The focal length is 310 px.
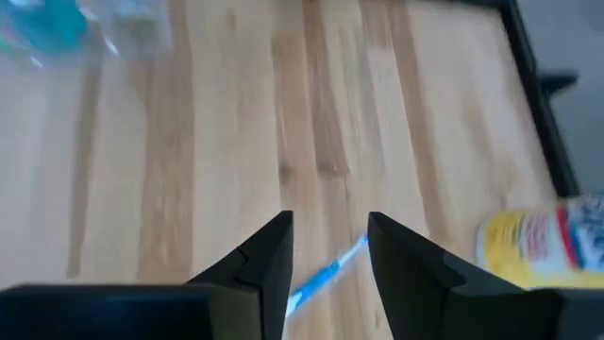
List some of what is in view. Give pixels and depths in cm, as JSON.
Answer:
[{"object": "blue toothbrush", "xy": [325, 274], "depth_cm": 31.2}]

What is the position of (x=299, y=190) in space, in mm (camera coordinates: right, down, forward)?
(-2, 20, 331)

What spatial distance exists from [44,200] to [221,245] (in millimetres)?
156

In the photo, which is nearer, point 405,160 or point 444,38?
point 405,160

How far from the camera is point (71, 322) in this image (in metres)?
0.04

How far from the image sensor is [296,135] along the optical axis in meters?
0.35

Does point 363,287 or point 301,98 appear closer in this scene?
point 363,287

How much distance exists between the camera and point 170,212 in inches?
11.41

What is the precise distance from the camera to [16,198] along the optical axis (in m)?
0.26

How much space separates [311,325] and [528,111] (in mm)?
452

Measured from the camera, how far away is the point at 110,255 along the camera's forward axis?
0.27 metres

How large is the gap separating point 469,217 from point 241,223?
0.923 feet

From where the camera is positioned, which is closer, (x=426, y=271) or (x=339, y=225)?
(x=426, y=271)

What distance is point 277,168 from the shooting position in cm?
33.2

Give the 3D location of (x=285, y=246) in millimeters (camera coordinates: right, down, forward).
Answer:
(-4, 20, 82)

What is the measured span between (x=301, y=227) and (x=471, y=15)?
1.490 feet

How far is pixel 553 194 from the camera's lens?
1.422ft

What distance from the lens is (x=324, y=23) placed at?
40.7 cm
